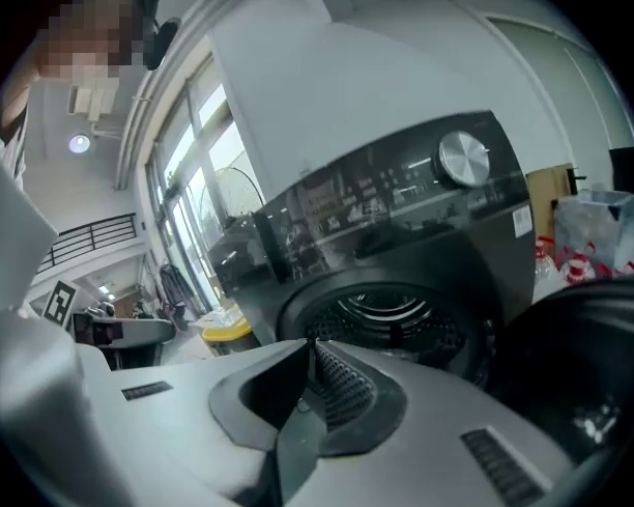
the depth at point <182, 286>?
2358mm.
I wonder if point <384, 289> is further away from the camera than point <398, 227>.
Yes.
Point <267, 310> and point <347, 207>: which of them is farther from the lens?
Point <267, 310>.
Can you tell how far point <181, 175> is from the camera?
1963mm.
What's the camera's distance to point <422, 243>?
167mm.
